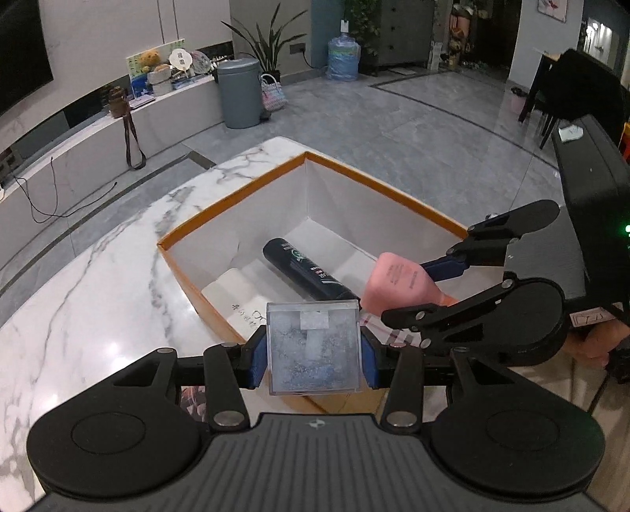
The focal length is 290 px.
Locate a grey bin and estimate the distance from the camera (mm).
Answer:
(239,93), 1375 mm

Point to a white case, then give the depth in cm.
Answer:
(232,292), 31.5 cm

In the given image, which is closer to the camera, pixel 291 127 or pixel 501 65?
pixel 291 127

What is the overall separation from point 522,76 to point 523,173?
258.3 cm

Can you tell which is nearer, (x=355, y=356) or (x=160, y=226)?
(x=355, y=356)

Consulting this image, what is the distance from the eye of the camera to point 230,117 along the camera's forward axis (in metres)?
1.495

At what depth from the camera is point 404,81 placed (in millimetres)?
2253

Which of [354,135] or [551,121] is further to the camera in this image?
[551,121]

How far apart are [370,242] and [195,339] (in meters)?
0.245

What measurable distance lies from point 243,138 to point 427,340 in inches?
61.15

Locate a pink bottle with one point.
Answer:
(398, 282)

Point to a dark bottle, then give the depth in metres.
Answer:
(303, 272), 0.332 metres

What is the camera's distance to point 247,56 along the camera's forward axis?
5.172 feet

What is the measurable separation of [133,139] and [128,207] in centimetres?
44.1

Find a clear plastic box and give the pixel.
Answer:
(314,347)

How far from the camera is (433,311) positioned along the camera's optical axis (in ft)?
0.574

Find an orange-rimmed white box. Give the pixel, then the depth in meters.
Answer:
(236, 193), 0.295 meters

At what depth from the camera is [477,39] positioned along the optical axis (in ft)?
10.318

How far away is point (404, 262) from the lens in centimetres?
22.1

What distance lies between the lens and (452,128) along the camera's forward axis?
5.269 ft

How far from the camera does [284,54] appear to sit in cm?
187.5

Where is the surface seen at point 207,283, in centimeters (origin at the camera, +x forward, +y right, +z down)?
(33.0, -12.9, 2.5)

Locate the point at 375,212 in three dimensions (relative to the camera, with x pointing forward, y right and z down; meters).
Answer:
(0.337, 0.068, -0.059)
